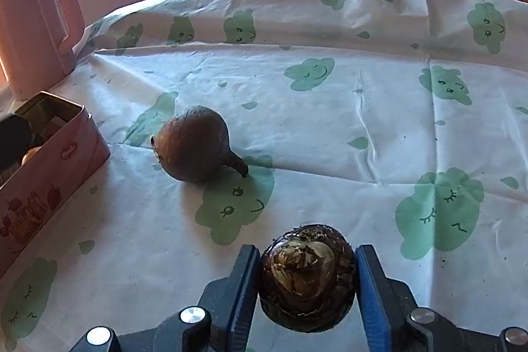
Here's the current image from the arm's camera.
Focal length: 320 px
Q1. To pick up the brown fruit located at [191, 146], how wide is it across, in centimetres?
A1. 4.4 centimetres

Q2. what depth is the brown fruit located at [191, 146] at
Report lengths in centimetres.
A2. 17.6 centimetres

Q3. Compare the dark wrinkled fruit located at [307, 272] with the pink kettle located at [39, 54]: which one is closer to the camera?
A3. the dark wrinkled fruit

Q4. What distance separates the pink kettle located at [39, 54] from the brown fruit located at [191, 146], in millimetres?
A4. 427 millimetres

